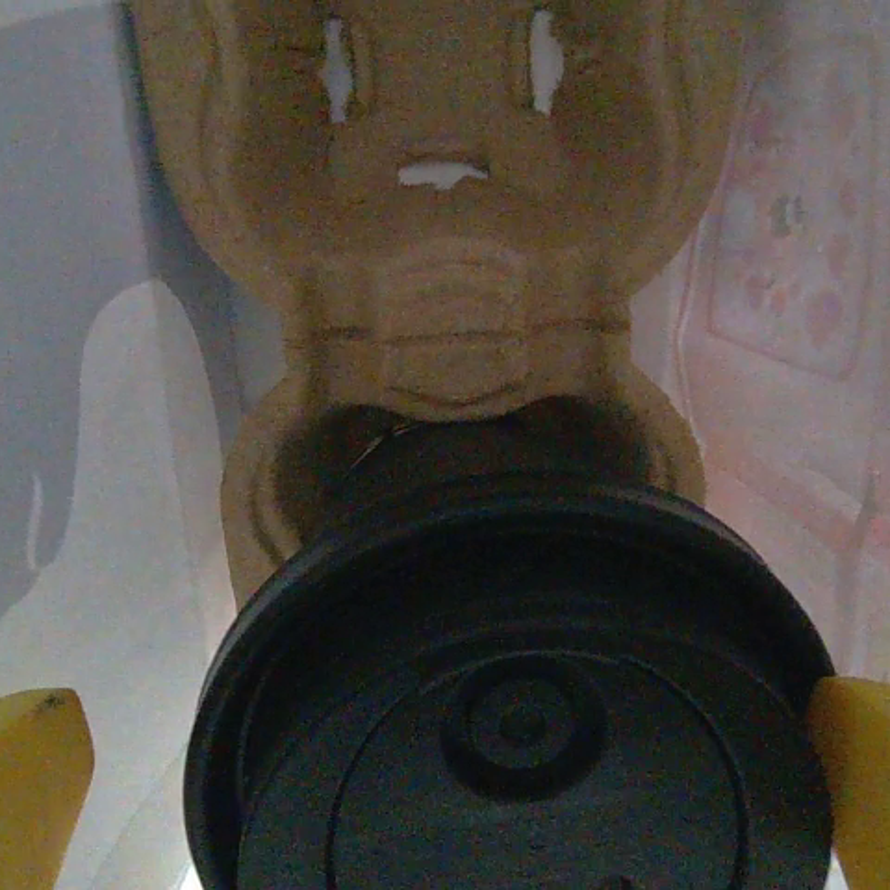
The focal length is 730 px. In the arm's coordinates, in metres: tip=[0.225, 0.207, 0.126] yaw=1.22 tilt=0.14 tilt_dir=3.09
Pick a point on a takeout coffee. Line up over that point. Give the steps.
Takeout coffee: pixel (514, 724)
Where the gripper would land: (448, 720)
Offset right in the picture ≈ 0.008 m
Offset up in the picture ≈ 0.004 m
Picture right, in the arm's axes = (cos(yaw), sin(yaw)) = (cos(1.22), sin(1.22)) = (0.344, 0.939)
Picture up, in the arm's axes = (-sin(yaw), cos(yaw)) = (-0.939, 0.344)
Move = offset right × picture right + offset up × picture up = 0.008 × (0.344, 0.939) + 0.004 × (-0.939, 0.344) = (-0.001, 0.009) m
Target = tip + move = (0.225, 0.207) + (-0.001, 0.009) = (0.224, 0.216) m
Distance to move = √((-0.001)² + 0.009²) = 0.009 m
Lined up to begin with (within 0.02 m)? 0.009 < 0.02, so yes
